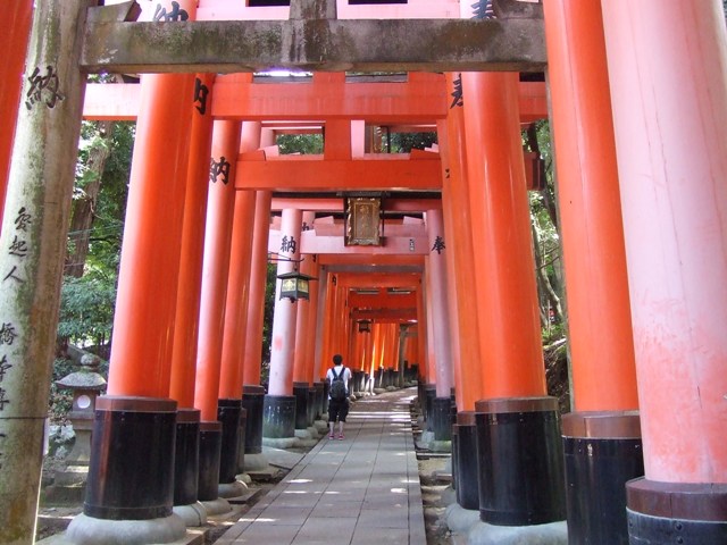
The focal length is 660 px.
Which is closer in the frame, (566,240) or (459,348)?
(566,240)

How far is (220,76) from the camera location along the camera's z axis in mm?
7723

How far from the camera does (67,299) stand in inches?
457

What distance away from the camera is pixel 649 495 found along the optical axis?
236 cm

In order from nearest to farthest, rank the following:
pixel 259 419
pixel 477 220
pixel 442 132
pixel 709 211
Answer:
pixel 709 211 → pixel 477 220 → pixel 442 132 → pixel 259 419

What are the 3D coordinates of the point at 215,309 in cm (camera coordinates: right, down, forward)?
(-173, 43, 775)

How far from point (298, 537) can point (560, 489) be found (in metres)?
2.32

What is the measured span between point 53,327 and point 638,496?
359cm

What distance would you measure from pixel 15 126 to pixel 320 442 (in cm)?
1137

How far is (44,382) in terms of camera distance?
4.16m

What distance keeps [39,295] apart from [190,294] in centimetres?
252

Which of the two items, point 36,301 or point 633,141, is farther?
point 36,301

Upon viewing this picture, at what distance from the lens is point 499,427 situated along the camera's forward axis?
4922mm

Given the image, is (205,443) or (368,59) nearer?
(368,59)

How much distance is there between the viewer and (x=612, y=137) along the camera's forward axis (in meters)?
3.63

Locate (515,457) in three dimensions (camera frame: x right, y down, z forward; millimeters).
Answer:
(1111, 1353, 4871)

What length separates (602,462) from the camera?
331 centimetres

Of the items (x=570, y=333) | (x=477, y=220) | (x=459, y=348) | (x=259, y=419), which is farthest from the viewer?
(x=259, y=419)

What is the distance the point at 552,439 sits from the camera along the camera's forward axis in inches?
193

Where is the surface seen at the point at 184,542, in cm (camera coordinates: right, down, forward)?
(-145, 219, 539)

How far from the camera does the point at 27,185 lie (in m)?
4.30

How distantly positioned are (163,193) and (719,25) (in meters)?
4.35

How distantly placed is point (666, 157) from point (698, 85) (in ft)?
1.01
